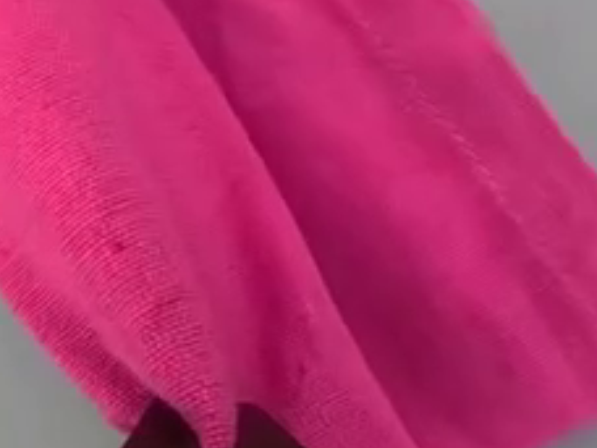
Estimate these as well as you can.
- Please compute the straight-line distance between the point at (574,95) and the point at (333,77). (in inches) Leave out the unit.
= 2
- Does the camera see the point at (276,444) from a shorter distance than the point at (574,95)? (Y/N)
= Y
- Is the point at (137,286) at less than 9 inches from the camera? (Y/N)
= Y
